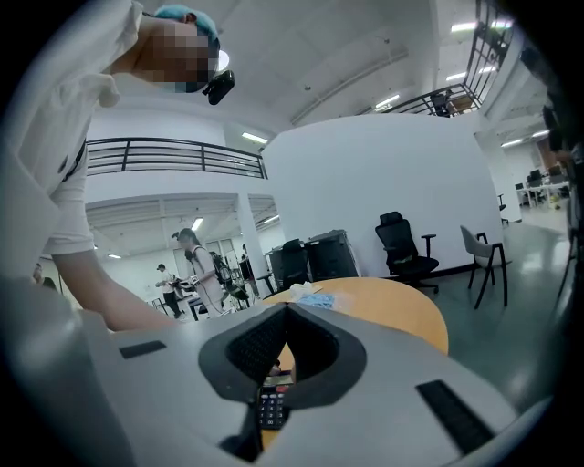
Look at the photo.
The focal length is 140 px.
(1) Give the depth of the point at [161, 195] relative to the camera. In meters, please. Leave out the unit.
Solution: 1.680
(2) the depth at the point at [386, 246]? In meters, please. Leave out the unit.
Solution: 1.631
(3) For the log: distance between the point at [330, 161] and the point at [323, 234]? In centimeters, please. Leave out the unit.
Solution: 134.8
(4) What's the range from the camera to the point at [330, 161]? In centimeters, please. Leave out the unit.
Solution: 220.1
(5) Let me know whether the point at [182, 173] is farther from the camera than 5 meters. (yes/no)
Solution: no
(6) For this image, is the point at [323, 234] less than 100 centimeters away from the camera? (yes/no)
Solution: no
